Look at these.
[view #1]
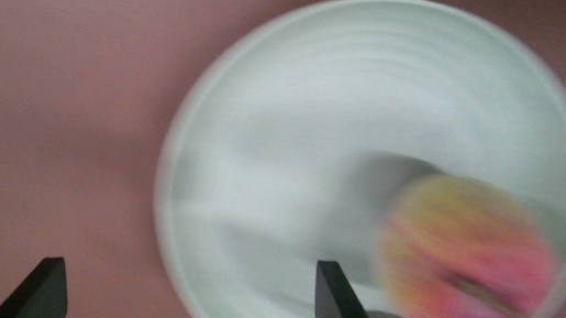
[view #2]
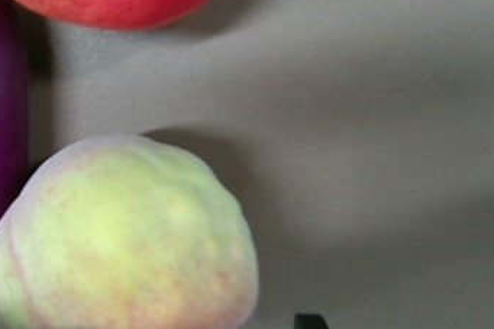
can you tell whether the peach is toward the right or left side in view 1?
Right.
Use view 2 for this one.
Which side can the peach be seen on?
Left.
